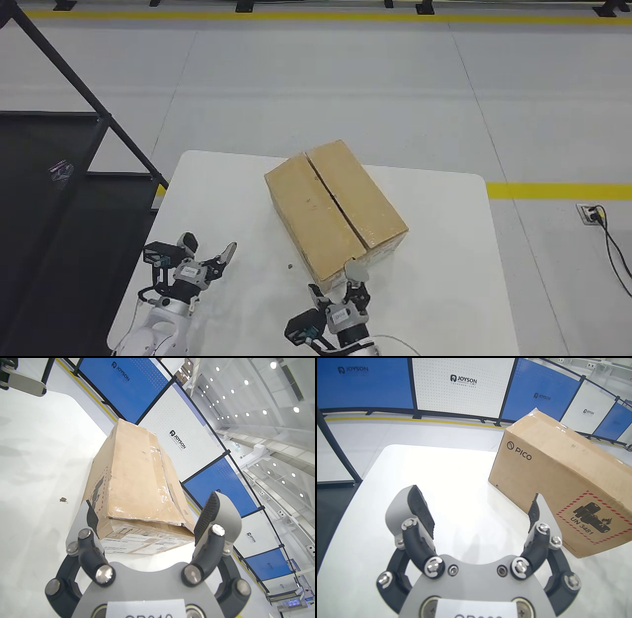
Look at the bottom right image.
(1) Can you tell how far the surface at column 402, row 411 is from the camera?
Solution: approximately 181.0 cm
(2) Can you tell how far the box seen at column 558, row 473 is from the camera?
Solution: approximately 21.1 cm
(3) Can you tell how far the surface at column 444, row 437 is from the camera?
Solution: approximately 168.9 cm
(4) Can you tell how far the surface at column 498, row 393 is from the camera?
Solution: approximately 195.9 cm
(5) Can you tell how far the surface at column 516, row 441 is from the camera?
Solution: approximately 23.6 cm
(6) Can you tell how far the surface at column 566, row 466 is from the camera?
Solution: approximately 19.7 cm
